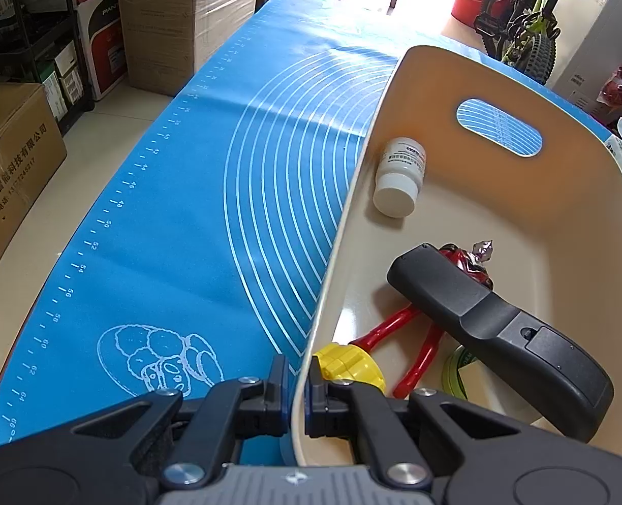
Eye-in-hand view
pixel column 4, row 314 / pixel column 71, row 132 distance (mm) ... 546
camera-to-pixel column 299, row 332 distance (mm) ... 240
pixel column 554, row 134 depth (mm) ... 262
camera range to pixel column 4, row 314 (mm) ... 604
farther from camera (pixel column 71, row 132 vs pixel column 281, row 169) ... pixel column 71, row 132
